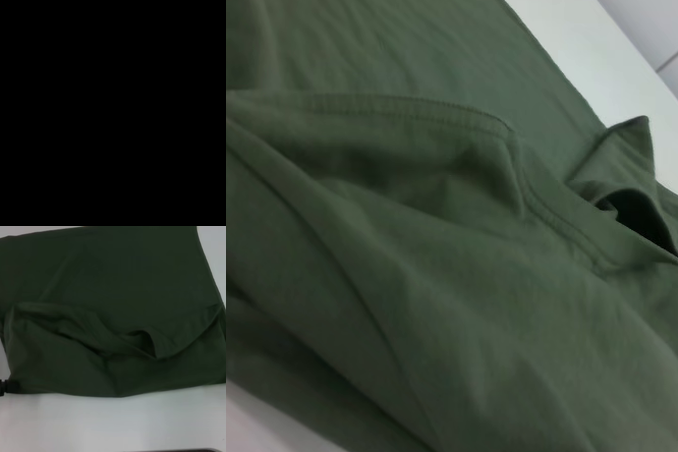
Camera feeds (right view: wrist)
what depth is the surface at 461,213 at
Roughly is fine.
I'd estimate 12 inches.
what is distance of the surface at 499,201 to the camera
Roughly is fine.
13 inches, roughly.
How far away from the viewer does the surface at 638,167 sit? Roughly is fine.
Approximately 22 inches.
